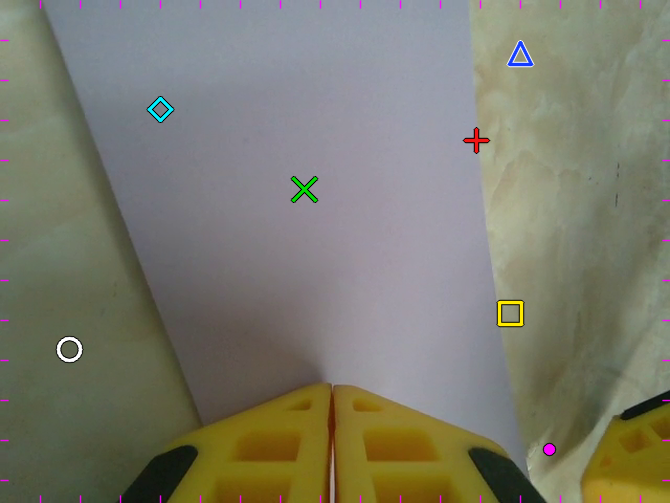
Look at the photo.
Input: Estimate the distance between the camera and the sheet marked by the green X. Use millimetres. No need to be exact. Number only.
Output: 87
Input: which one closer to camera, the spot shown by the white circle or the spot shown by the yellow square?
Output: spot shown by the white circle
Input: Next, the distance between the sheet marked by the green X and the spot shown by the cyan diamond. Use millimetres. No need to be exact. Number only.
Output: 31
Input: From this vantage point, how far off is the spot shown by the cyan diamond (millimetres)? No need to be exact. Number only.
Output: 68
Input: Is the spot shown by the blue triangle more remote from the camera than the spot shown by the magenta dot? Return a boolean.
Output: false
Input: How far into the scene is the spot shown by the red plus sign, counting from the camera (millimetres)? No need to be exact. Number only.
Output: 123
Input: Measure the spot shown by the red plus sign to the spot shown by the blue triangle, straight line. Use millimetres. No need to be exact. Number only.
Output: 38
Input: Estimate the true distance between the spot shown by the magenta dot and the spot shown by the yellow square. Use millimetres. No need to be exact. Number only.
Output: 75
